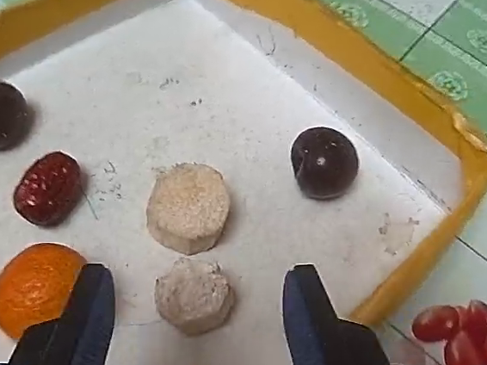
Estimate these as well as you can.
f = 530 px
(1) How far are the small orange at pixel [32, 287] and the tan chunk at pixel [194, 295] from each other?
Solution: Around 0.050 m.
(2) How much distance separates the camera from the tan chunk at pixel [194, 295]?
Solution: Around 0.160 m.
(3) Not the length, the width: how wide is the tan chunk at pixel [194, 295]?
Solution: Around 0.023 m.
(4) How far from the camera would you say the small orange at pixel [32, 287] is?
Solution: Around 0.149 m.
